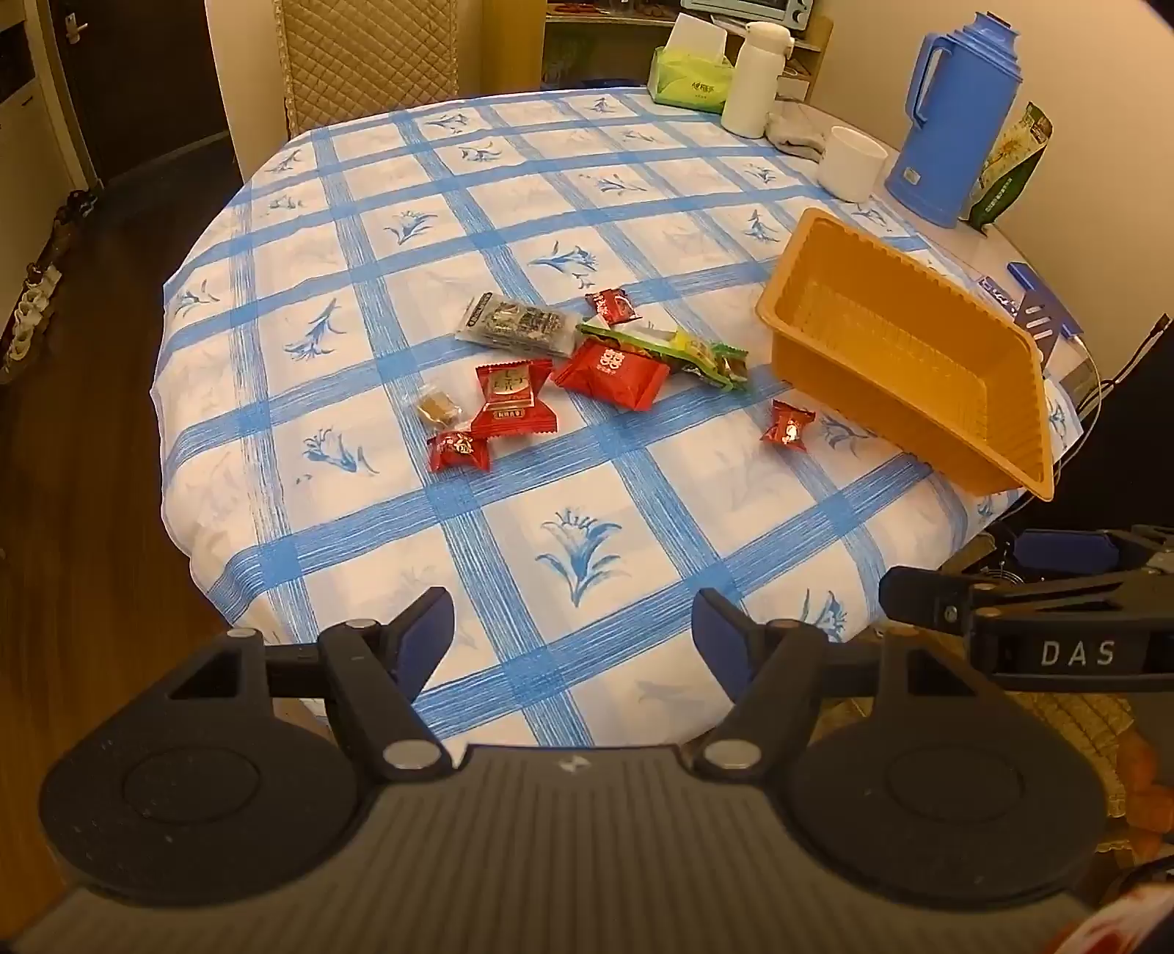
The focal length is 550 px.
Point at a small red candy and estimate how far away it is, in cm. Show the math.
Location: (450, 448)
Edge pixels: (429, 452), (487, 450)
Size in pixels = √((487 − 429)² + (452 − 450)²) = 58 px
True size ≈ 3.5 cm
Depth = focal length × true size ÷ size in pixels = 550 × 3.5 ÷ 58 = 33.2 cm
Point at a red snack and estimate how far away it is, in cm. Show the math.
Location: (613, 376)
Edge pixels: (569, 360), (658, 390)
Size in pixels = √((658 − 569)² + (390 − 360)²) = 94 px
True size ≈ 6.3 cm
Depth = focal length × true size ÷ size in pixels = 550 × 6.3 ÷ 94 = 36.9 cm
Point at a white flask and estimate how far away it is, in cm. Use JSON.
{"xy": [768, 44], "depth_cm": 54.6}
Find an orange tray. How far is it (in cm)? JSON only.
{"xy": [882, 339], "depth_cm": 44.6}
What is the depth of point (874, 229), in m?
0.57
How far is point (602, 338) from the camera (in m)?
0.37
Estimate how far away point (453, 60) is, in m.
1.04
